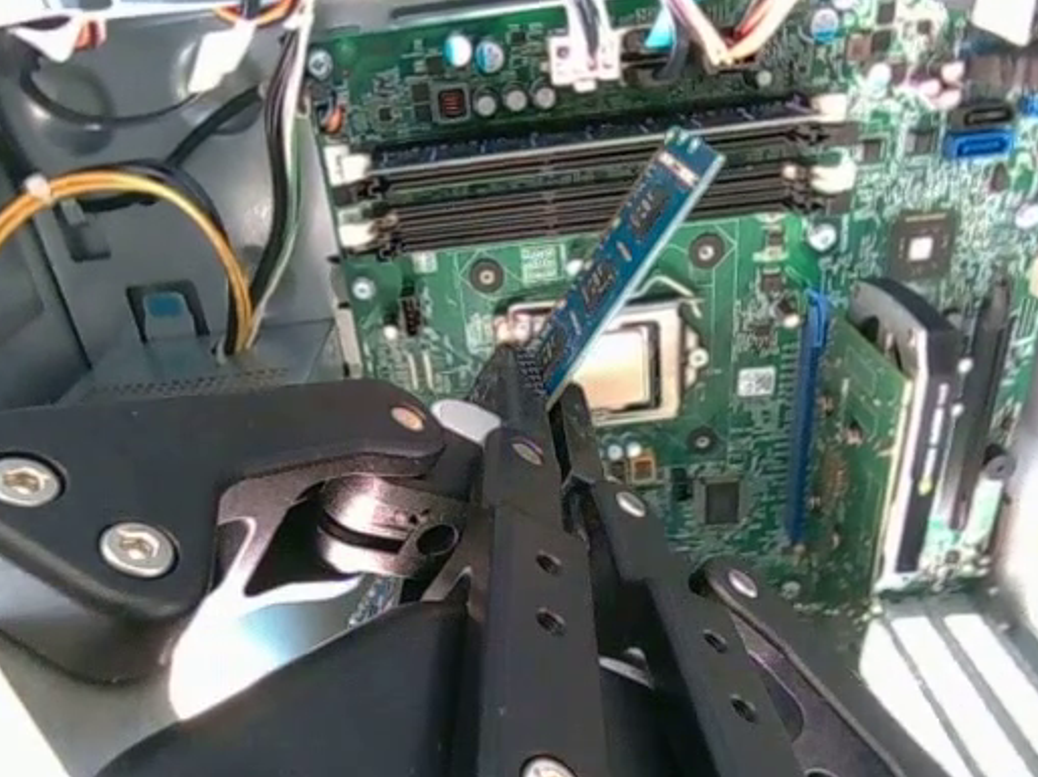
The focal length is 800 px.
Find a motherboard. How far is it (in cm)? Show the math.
Location: (808, 384)
Edges: (321, 150), (1034, 350)
Size in the image = √((1034 − 321)² + (350 − 150)²) = 741 px
Actual size ≈ 26.3 cm
Distance = focal length × actual size / size in the image = 800 × 26.3 / 741 = 28.4 cm
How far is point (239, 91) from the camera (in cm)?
26.2
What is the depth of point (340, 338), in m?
0.304
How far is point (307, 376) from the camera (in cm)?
25.7
